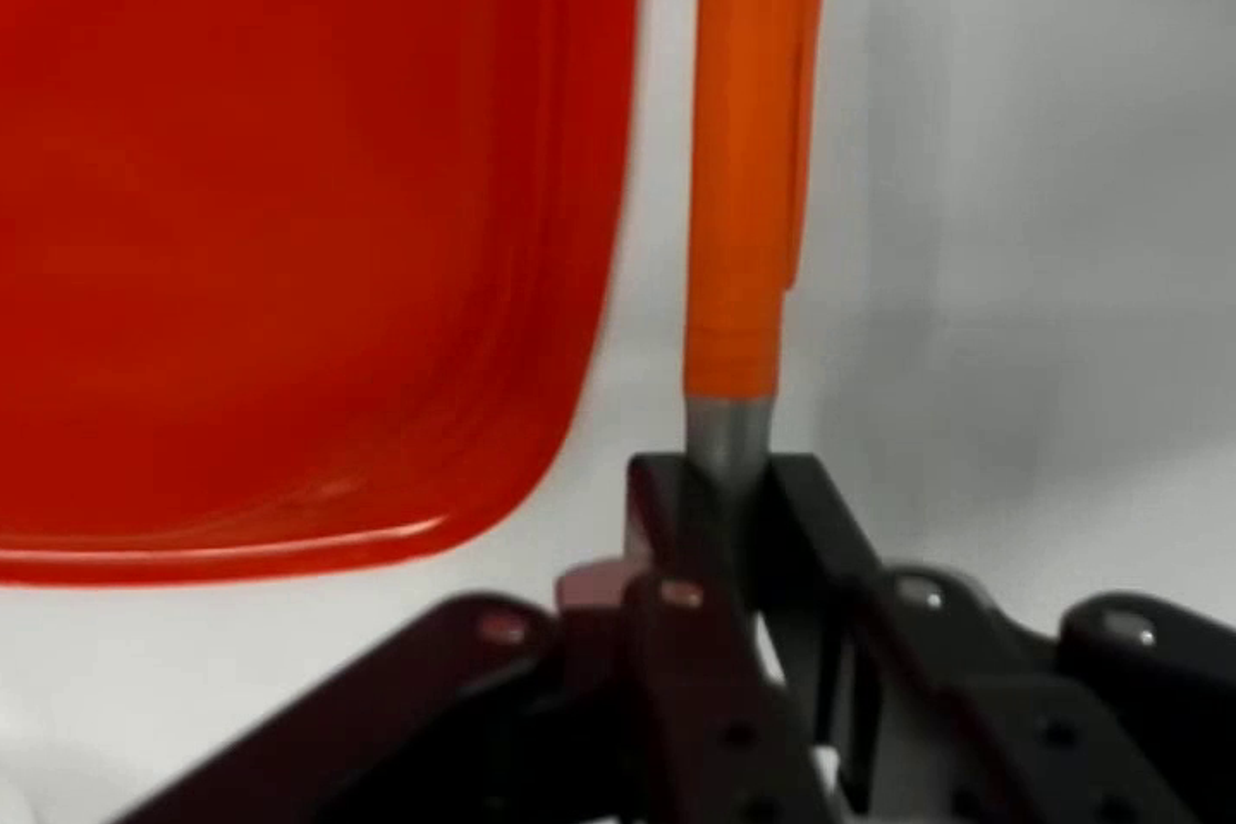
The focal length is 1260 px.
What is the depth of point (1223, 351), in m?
0.266
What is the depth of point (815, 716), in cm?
14.0
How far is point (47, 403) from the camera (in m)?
0.267
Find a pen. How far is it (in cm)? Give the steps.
Location: (740, 121)
Opposite edges: (692, 183), (805, 189)
Apparent size = √((805 − 692)² + (189 − 183)²) = 113 px
Actual size ≈ 1.4 cm
Depth = focal length × actual size ÷ apparent size = 1260 × 1.4 ÷ 113 = 15.6 cm
